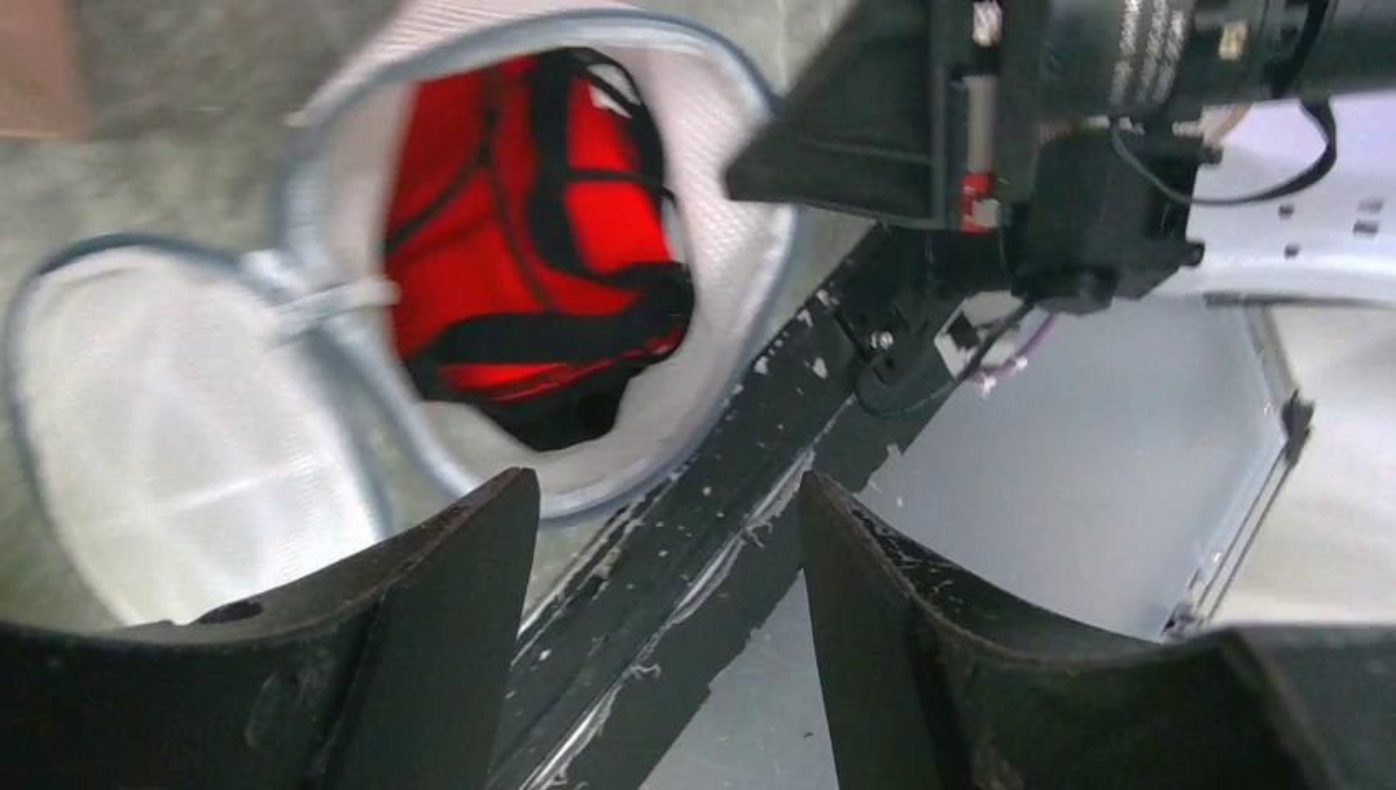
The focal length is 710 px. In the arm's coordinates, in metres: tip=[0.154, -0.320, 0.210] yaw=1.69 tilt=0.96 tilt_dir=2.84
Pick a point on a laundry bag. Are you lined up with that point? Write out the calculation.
Laundry bag: pixel (298, 336)
Spot straight below the gripper: (457, 420)
Gap right in the picture ≈ -0.066 m
Gap up in the picture ≈ 0.032 m
Picture right, in the arm's axes = (cos(yaw), sin(yaw)) = (cos(1.69), sin(1.69)) = (-0.119, 0.993)
Picture up, in the arm's axes = (-sin(yaw), cos(yaw)) = (-0.993, -0.119)
Move = gap right × picture right + gap up × picture up = -0.066 × (-0.119, 0.993) + 0.032 × (-0.993, -0.119) = (-0.024, -0.069) m
Goal = tip + move = (0.154, -0.320) + (-0.024, -0.069) = (0.130, -0.389) m
Length of the move = √((-0.024)² + (-0.069)²) = 0.073 m
Lined up (within 0.02 m)? 0.073 ≥ 0.02, so no
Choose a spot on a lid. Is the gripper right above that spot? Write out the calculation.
Lid: pixel (219, 506)
Spot straight below the gripper: (457, 420)
Gap right in the picture ≈ -0.087 m
Gap up in the picture ≈ -0.021 m
Picture right, in the arm's axes = (cos(yaw), sin(yaw)) = (cos(1.69), sin(1.69)) = (-0.119, 0.993)
Picture up, in the arm's axes = (-sin(yaw), cos(yaw)) = (-0.993, -0.119)
Move = gap right × picture right + gap up × picture up = -0.087 × (-0.119, 0.993) + (-0.021) × (-0.993, -0.119) = (0.031, -0.084) m
Goal = tip + move = (0.154, -0.320) + (0.031, -0.084) = (0.185, -0.404) m
Length of the move = √(0.031² + (-0.084)²) = 0.090 m
Lined up (within 0.02 m)? 0.090 ≥ 0.02, so no
